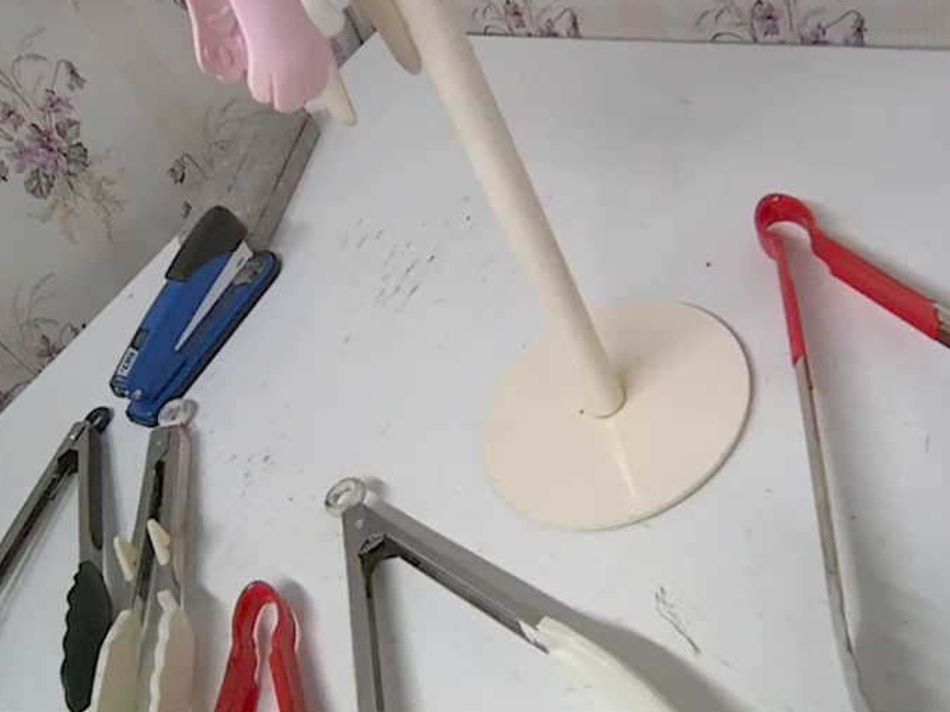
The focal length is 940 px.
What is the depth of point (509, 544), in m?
0.458
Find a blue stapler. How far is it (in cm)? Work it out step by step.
Location: (175, 342)
Opposite edges: (120, 396), (246, 237)
Apparent size = sqrt((246 - 120)^2 + (396 - 237)^2) = 203 px
Physical size ≈ 13.9 cm
Distance = focal length * physical size / apparent size = 940 * 13.9 / 203 = 64.4 cm
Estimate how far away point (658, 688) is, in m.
0.381
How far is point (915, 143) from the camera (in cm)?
51.2
